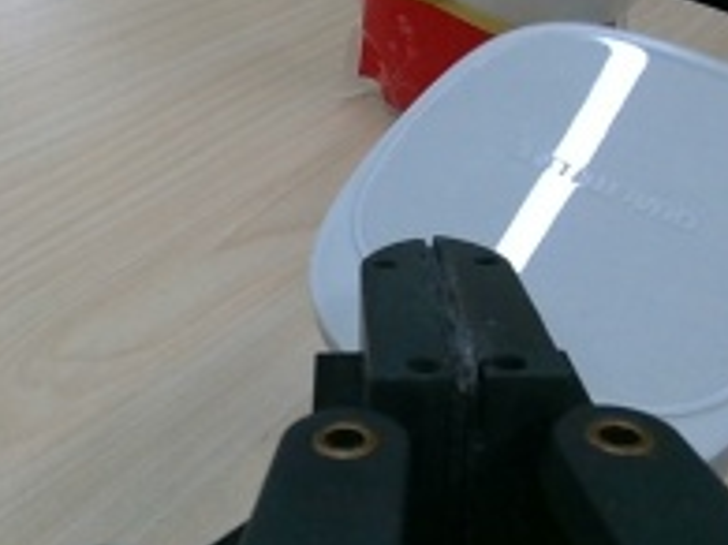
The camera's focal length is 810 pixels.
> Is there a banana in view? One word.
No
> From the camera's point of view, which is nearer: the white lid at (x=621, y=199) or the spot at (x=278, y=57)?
white lid at (x=621, y=199)
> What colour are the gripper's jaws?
Black
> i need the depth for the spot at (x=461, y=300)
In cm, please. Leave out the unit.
9
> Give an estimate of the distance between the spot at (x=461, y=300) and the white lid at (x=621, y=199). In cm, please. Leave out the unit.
5
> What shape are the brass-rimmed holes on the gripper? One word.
Round
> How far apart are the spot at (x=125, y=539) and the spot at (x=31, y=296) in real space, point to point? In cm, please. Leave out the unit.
10
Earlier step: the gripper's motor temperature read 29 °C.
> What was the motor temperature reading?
29 °C
